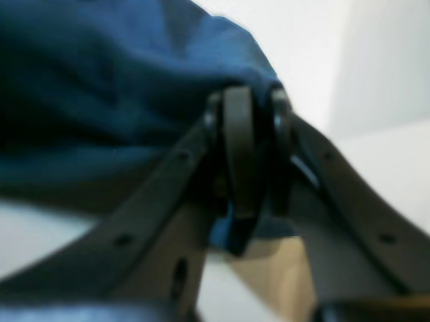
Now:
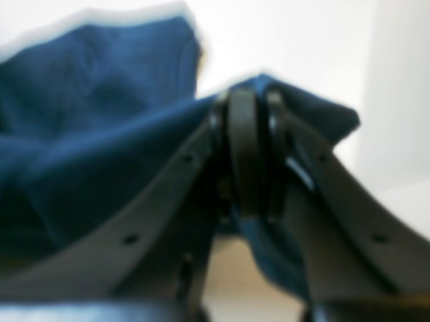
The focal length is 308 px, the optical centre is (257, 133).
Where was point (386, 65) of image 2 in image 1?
[364, 25]
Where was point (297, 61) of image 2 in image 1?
[274, 18]
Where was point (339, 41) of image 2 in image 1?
out of view
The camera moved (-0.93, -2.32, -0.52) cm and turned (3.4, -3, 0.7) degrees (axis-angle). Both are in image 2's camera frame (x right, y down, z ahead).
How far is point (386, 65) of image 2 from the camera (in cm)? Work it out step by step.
Match in image 1: (364, 25)
Lens distortion: small
Corrected for the turn = (364, 25) rotated by (-3.4, 3, -0.7) degrees = (379, 42)
Disparity in y = 42 - 65 = -23 px
Pixels from centre = 42 - 133 = -91 px
Depth = (focal length · move down - pixels from centre · move ahead) / disparity = (308 · (-2.32) - (-91) · (-0.52)) / (-23) = (-714.56 - 47.32) / (-23) = -761.88 / (-23) = 33.1 cm
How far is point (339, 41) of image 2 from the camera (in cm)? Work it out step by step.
Match in image 1: out of view, so can't triangulate
Depth ≈ 33.8 cm
